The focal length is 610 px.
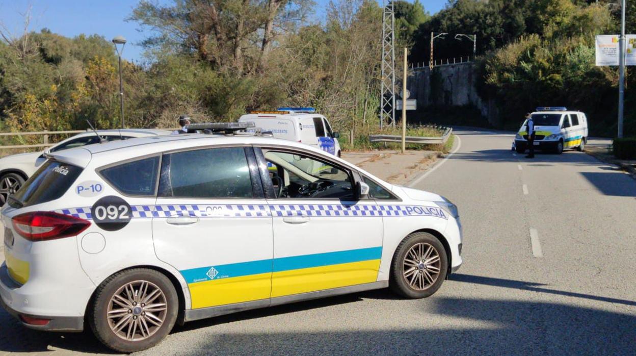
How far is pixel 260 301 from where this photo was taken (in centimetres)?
546

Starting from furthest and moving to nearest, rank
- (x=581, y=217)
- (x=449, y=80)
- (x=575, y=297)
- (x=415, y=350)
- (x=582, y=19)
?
(x=449, y=80) > (x=582, y=19) > (x=581, y=217) > (x=575, y=297) > (x=415, y=350)

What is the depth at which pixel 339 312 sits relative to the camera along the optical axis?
5.96 m

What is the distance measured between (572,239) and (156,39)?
25707 millimetres

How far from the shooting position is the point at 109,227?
15.8ft

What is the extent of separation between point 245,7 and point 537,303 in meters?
27.1

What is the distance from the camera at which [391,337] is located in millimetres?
5223

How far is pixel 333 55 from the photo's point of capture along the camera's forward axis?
35281mm

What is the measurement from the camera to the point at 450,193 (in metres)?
14.6

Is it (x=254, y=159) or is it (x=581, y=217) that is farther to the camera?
(x=581, y=217)

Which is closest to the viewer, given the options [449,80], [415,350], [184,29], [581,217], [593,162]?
[415,350]

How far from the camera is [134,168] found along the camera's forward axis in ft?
16.7

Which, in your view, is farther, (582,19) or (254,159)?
(582,19)

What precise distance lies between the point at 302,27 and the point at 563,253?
2748 cm

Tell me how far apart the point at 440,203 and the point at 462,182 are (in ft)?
35.2

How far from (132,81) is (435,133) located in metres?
16.0

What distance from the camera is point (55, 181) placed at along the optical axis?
498 cm

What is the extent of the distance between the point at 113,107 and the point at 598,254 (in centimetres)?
2473

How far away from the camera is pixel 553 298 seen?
6301mm

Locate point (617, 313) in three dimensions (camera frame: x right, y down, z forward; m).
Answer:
(2.86, 1.29, 5.79)

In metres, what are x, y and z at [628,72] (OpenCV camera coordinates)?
(24.90, -8.49, 48.78)

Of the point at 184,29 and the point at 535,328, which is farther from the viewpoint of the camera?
the point at 184,29

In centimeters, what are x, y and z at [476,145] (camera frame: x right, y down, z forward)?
(928, -192, 3550)
